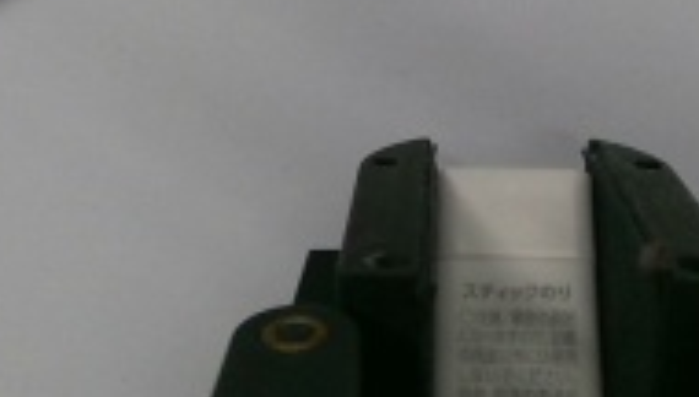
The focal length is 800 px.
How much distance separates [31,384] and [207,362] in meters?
0.024

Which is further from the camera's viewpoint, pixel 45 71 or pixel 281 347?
pixel 45 71

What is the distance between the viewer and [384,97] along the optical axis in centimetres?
12.4

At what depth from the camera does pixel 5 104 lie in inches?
5.15

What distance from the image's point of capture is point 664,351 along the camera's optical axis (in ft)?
0.226

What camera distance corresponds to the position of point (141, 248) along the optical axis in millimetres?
120

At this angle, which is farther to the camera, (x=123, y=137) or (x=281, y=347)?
(x=123, y=137)

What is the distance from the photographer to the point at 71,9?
136 mm

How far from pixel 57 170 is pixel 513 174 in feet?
0.237

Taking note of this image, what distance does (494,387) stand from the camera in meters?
0.081

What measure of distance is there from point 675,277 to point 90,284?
8.3 cm

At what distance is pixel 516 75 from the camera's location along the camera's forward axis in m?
0.122

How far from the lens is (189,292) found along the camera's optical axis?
11.7 cm

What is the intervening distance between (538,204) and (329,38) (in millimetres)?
54

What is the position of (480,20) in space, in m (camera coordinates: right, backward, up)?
(0.021, -0.126, 0.029)

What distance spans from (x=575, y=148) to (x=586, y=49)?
17 millimetres

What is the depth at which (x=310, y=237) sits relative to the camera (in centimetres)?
11.7

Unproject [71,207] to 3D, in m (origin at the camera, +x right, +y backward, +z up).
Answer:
(-0.041, -0.123, -0.001)

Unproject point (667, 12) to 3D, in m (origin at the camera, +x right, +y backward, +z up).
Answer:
(0.051, -0.123, 0.030)
